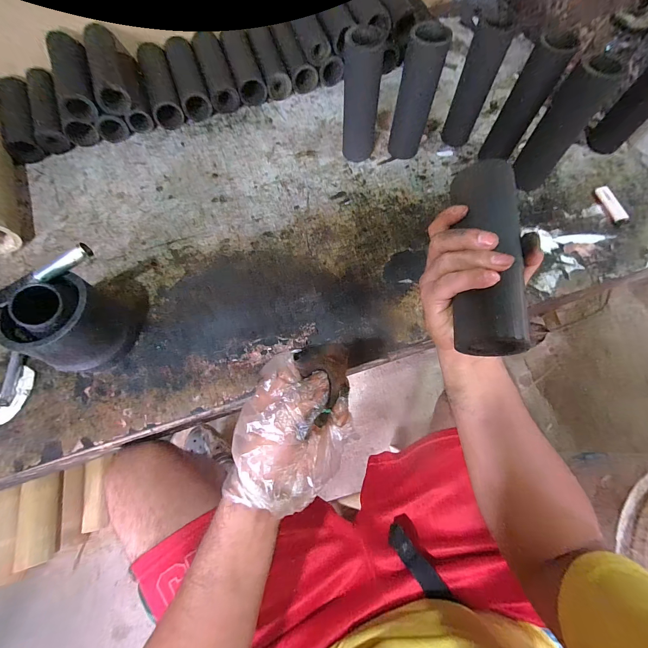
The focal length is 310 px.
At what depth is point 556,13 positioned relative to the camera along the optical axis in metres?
0.599

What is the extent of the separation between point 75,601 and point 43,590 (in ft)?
0.260

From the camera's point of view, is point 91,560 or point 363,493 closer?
point 363,493

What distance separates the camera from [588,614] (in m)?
0.224

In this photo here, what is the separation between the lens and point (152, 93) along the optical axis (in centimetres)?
57.7

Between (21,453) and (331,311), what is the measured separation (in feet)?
1.463

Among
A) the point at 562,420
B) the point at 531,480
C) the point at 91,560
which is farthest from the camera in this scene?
the point at 562,420

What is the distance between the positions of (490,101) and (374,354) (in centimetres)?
57.5

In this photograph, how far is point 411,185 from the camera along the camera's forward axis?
0.542m

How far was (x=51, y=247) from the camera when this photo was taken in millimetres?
515

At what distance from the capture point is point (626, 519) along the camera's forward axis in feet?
1.458

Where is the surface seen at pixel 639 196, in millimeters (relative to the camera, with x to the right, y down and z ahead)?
(532, -216, 516)

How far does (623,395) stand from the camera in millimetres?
853

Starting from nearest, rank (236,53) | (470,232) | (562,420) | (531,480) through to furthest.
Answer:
(470,232) < (531,480) < (236,53) < (562,420)

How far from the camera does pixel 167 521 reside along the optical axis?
388 mm

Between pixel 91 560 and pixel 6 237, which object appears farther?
pixel 91 560

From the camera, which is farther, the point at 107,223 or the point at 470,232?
the point at 107,223

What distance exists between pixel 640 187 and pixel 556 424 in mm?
653

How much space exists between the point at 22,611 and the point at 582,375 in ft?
5.184

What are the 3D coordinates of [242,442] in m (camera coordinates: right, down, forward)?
(-0.070, 0.102, 0.264)

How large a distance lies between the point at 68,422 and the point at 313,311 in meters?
0.357

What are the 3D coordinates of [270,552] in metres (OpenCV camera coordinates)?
(-0.050, 0.214, 0.285)

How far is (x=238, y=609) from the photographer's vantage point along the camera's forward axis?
0.261 metres
